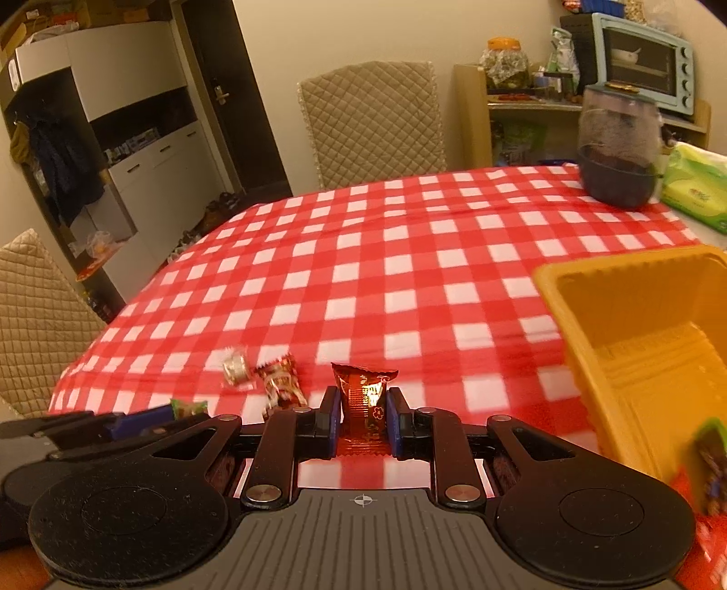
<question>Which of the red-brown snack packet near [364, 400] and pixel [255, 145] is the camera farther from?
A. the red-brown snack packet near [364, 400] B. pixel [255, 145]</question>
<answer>B</answer>
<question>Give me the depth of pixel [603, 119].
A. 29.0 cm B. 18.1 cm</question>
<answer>A</answer>
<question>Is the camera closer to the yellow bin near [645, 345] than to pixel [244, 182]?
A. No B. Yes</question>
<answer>B</answer>
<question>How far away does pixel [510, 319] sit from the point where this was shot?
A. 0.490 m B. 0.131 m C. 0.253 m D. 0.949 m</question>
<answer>C</answer>
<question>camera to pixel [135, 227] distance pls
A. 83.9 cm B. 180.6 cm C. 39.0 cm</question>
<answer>B</answer>
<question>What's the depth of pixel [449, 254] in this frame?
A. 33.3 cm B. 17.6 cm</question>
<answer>A</answer>
